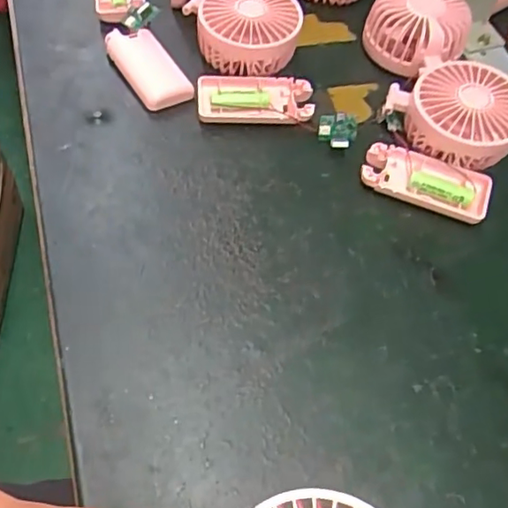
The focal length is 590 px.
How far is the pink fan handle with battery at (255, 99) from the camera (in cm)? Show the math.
Opposite edges: (197, 101), (314, 104)
Actual size ~ 9.7 cm
Size in the image = sqrt((314 - 197)**2 + (104 - 101)**2) = 117 px
Distance from the camera = focal length * actual size / size in the image = 590 * 9.7 / 117 = 48.9 cm
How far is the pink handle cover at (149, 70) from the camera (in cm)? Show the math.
Opposite edges: (115, 28), (174, 106)
Actual size ~ 8.2 cm
Size in the image = sqrt((174 - 115)**2 + (106 - 28)**2) = 98 px
Distance from the camera = focal length * actual size / size in the image = 590 * 8.2 / 98 = 49.4 cm
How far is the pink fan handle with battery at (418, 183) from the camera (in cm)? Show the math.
Opposite edges: (363, 163), (488, 204)
Actual size ~ 10.2 cm
Size in the image = sqrt((488 - 363)**2 + (204 - 163)**2) = 132 px
Distance from the camera = focal length * actual size / size in the image = 590 * 10.2 / 132 = 45.6 cm
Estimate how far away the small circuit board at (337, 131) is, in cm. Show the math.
Opposite edges: (317, 131), (357, 131)
Actual size ~ 3.2 cm
Size in the image = 357 - 317 = 40 px
Distance from the camera = focal length * actual size / size in the image = 590 * 3.2 / 40 = 47.2 cm
